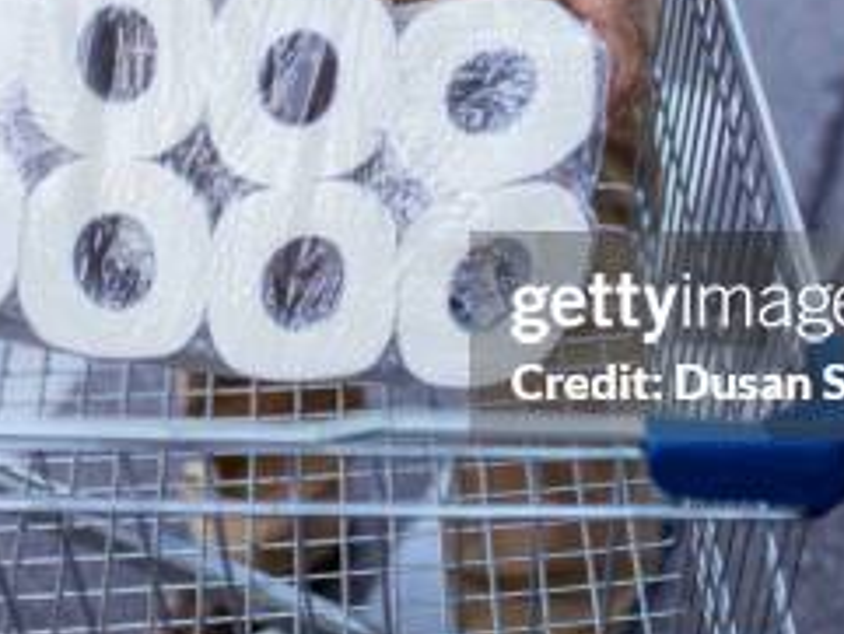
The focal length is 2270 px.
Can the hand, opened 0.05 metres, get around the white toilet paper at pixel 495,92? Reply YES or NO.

NO

